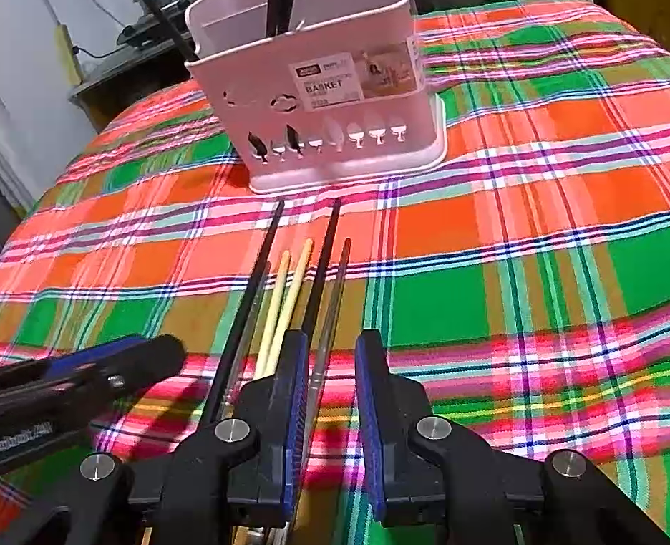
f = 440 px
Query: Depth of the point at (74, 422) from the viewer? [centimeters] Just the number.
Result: 11.7
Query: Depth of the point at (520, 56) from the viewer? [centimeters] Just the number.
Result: 33.0
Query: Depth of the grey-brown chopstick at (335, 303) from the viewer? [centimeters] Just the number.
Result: 22.0
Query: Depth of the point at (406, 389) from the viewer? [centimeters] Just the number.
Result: 9.7
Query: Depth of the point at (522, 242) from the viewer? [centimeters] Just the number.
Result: 20.4
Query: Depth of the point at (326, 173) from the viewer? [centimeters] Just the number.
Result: 29.4
